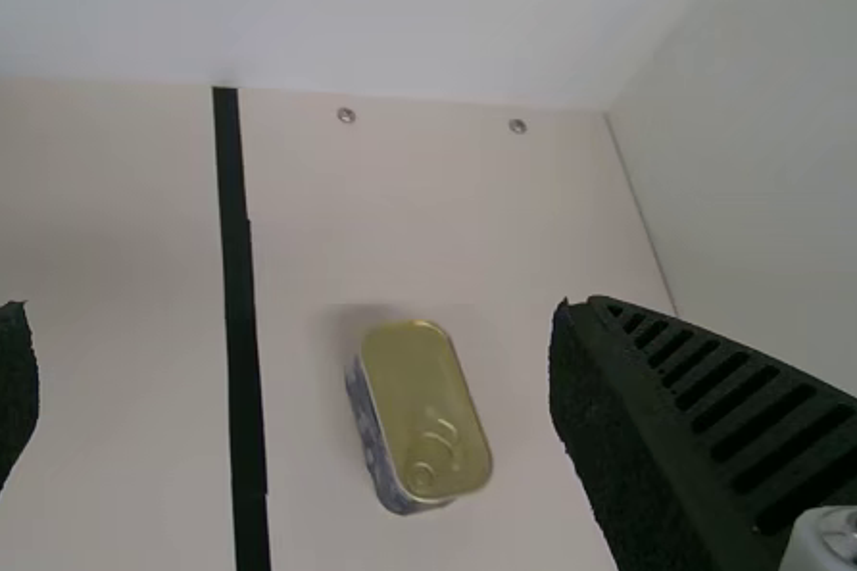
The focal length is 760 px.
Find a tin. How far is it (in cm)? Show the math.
Pixel: (427, 404)
Opposite edges: (384, 324), (444, 504)
Apparent size = sqrt((444 - 384)^2 + (504 - 324)^2) = 190 px
True size ≈ 10.2 cm
Depth = focal length * true size / apparent size = 760 * 10.2 / 190 = 40.8 cm
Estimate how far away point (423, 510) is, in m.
0.423
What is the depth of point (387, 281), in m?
0.498
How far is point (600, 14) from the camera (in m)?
0.530
